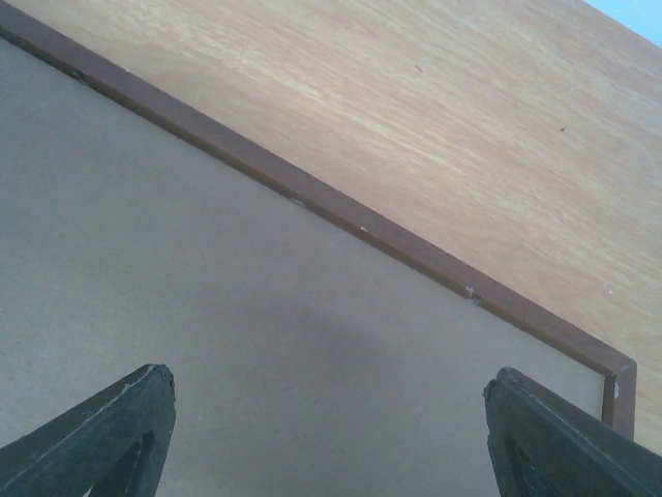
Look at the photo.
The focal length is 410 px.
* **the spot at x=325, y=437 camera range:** 189 mm
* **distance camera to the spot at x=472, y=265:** 253 mm
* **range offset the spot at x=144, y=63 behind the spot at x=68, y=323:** 64 mm
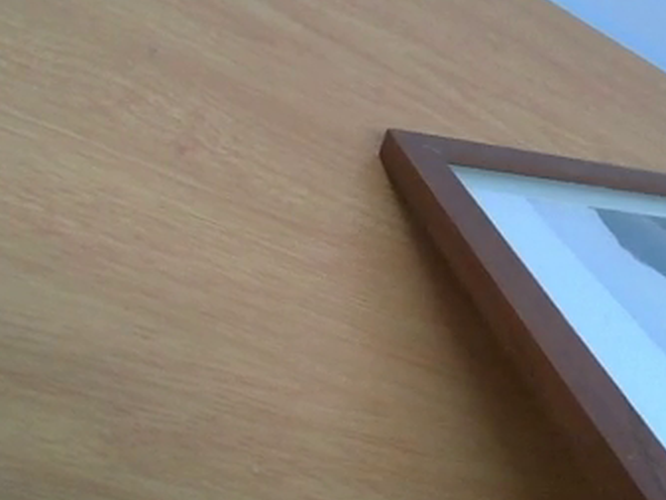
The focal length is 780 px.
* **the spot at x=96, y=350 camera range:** 266 mm
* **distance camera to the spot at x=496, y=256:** 319 mm
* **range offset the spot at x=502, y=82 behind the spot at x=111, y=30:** 149 mm
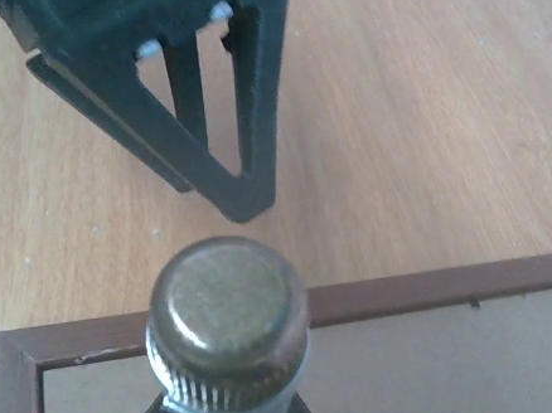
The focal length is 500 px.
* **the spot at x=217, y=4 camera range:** 126 mm
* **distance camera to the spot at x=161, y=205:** 252 mm
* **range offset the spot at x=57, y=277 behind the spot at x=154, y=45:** 95 mm
